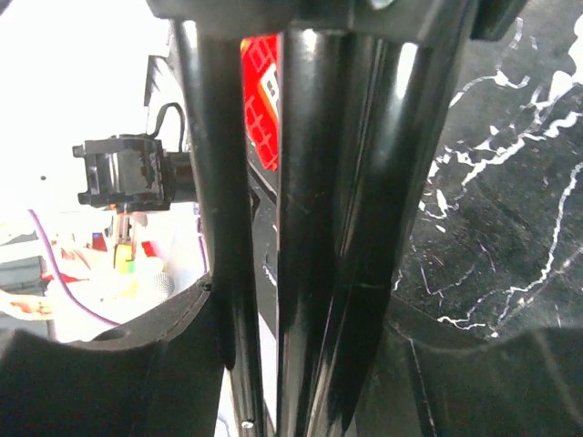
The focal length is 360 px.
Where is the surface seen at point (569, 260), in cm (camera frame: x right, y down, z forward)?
(12.9, 1.8, 16.4)

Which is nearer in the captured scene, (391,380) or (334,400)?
(391,380)

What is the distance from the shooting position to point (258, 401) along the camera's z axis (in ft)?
0.377

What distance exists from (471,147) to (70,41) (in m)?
0.602

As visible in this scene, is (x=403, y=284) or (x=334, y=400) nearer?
(x=334, y=400)

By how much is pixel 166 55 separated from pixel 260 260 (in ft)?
1.397

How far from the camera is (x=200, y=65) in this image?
61 millimetres

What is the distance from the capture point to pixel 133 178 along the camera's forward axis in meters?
0.360

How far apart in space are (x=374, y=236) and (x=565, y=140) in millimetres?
145

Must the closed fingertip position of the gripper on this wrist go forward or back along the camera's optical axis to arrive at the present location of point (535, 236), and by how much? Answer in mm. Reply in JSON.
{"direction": "forward", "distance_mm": 26}

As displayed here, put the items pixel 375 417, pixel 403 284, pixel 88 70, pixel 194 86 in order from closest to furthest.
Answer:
pixel 194 86 < pixel 375 417 < pixel 403 284 < pixel 88 70

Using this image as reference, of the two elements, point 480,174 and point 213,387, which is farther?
point 480,174

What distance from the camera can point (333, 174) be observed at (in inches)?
2.68

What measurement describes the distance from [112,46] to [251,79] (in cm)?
37.8

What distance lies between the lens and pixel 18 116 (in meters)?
0.564

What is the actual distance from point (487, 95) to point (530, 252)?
0.277ft

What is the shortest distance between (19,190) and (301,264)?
0.361 m

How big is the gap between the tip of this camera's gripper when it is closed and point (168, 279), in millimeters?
537

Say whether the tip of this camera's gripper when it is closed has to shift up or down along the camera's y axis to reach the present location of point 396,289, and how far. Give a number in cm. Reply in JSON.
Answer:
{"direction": "down", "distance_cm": 2.7}

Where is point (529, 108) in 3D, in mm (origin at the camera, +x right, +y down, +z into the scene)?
(115, -55, 171)

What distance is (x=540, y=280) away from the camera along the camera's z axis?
175 millimetres

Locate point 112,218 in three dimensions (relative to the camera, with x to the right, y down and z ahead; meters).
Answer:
(-0.466, -0.011, 0.922)

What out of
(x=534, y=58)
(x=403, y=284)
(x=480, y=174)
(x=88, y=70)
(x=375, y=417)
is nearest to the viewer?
(x=375, y=417)

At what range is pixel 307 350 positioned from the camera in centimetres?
9.3

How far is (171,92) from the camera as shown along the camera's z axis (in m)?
0.572

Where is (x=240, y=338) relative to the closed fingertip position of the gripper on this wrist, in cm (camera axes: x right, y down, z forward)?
(-1.3, 1.3, -4.9)

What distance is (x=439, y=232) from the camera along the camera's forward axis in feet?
0.710
